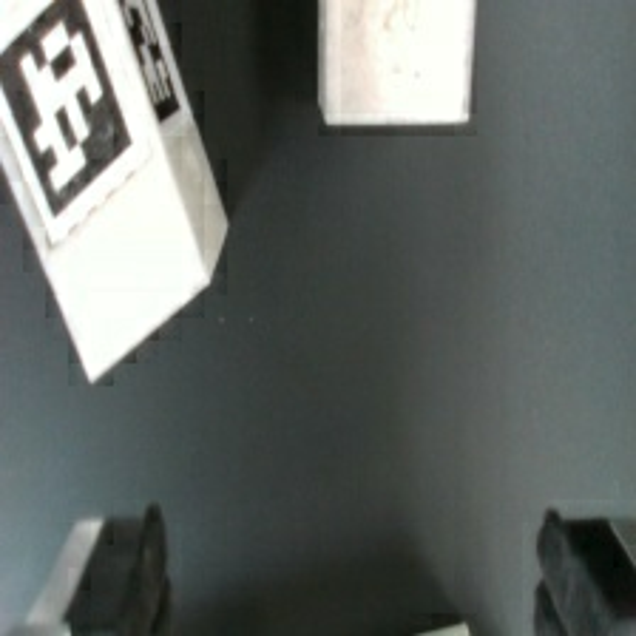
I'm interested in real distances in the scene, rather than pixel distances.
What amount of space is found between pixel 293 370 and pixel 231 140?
42 millimetres

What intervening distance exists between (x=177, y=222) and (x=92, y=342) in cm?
2.4

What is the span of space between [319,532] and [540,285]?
81mm

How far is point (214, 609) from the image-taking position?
0.149 metres

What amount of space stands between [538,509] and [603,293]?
0.044 meters

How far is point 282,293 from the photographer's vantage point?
0.131 m

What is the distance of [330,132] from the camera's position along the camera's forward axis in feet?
0.405

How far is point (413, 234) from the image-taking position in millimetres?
130

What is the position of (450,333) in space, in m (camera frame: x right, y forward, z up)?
(0.039, 0.137, -0.004)

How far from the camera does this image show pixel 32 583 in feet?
0.467

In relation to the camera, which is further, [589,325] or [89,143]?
[589,325]

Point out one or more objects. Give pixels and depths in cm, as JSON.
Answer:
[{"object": "tagged leg", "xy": [114, 185], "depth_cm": 9.0}]

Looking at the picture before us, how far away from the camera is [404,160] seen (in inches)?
4.97

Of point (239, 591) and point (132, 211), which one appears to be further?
point (239, 591)

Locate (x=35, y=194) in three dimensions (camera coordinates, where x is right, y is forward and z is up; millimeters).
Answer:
(-57, 89, 13)

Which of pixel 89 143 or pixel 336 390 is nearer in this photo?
pixel 89 143

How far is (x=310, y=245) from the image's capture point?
5.07 inches

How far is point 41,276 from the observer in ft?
0.410
